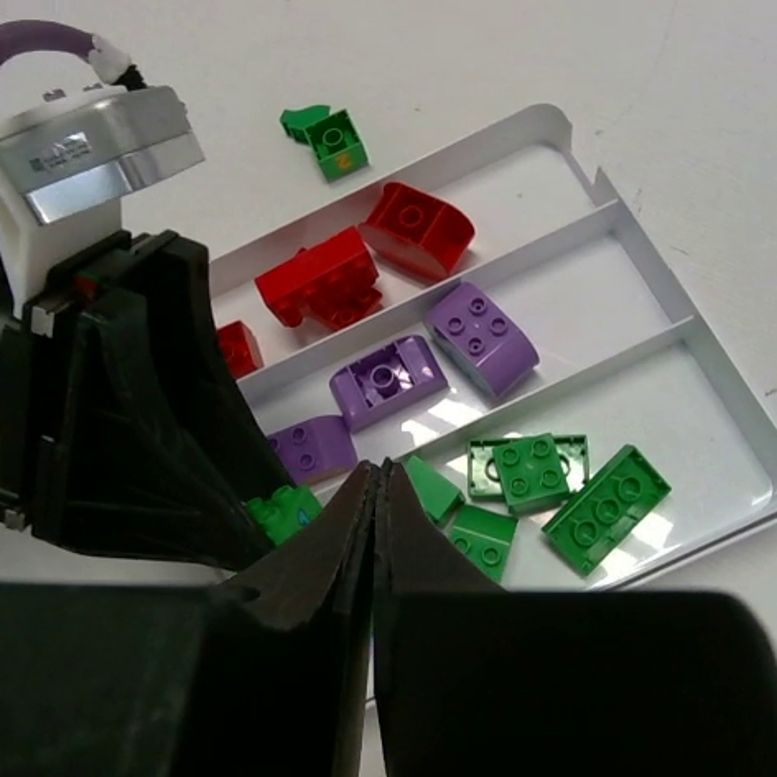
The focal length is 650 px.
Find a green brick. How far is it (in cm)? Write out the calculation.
Location: (438, 494)
Endpoints: (404, 463), (451, 511)
Apparent span = sqrt((451 - 404)^2 + (511 - 463)^2) = 67 px
Real span: about 3.5 cm
Depth = focal length * real span / apparent span = 650 * 3.5 / 67 = 34.0 cm
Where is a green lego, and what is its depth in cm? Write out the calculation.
Location: (596, 519)
Endpoints: (561, 554), (649, 466)
Apparent span = sqrt((649 - 561)^2 + (554 - 466)^2) = 124 px
Real span: about 6.5 cm
Depth = focal length * real span / apparent span = 650 * 6.5 / 124 = 34.1 cm
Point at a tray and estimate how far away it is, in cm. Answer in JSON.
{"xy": [636, 371], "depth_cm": 36.1}
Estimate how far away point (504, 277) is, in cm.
38.6
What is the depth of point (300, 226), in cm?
39.4
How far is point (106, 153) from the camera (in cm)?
16.6
